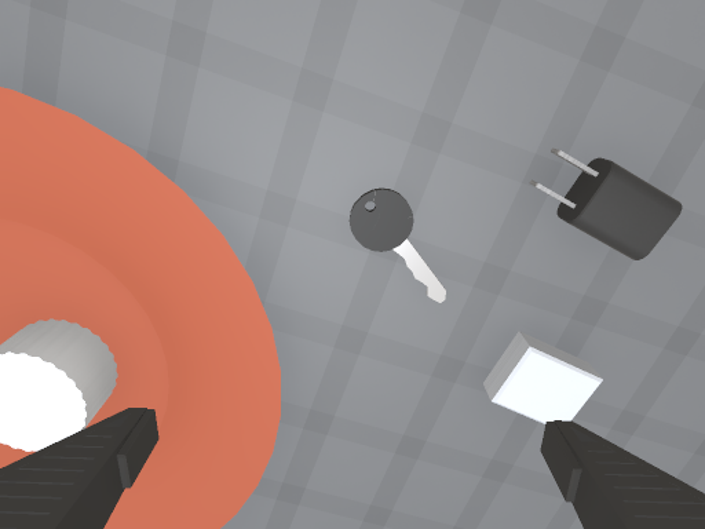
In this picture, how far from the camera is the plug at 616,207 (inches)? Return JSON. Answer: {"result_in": 6.4}
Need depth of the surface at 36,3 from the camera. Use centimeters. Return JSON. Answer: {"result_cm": 15.5}
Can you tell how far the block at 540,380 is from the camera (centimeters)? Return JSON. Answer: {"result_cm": 19.0}
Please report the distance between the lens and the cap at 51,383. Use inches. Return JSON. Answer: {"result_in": 6.7}
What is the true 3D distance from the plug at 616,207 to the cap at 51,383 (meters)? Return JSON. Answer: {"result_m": 0.209}
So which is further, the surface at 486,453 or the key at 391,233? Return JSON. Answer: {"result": "surface at 486,453"}
